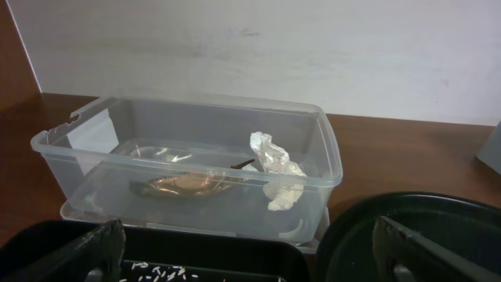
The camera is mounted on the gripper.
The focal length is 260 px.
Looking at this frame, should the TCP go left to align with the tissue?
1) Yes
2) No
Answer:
2
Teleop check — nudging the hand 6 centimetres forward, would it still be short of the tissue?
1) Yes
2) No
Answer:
1
